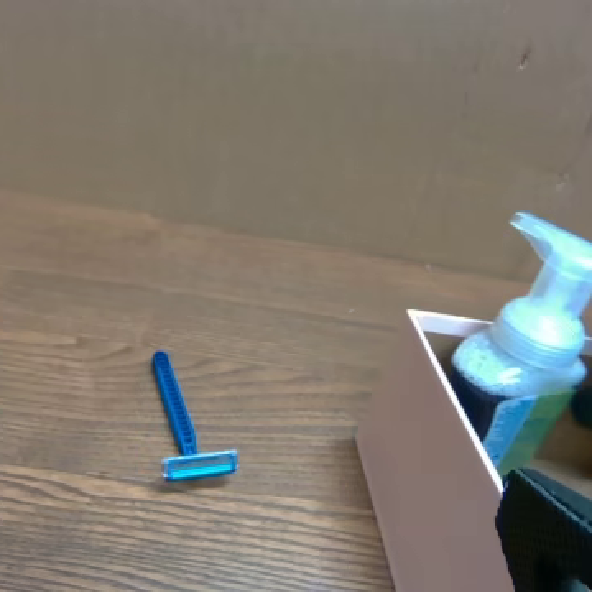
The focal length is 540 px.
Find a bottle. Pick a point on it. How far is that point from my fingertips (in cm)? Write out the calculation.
Where the fingertips would meet: at (237, 487), depth ≈ 9.5 cm
Bottle: at (515, 360), depth ≈ 26.9 cm
Forward = object depth − fingertip depth = 26.9 − 9.5 = 17.4 cm
Right of the fingertips ≈ 13.9 cm
Down from the fingertips ≈ -0.2 cm
Distance = √(forward² + right² + down²) = √(17.4² + 13.9² + (-0.2)²) = 22.3 cm
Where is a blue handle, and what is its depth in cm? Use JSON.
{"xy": [171, 397], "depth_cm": 35.0}
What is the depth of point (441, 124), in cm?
55.9
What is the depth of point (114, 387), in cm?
35.9
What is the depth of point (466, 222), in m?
0.616
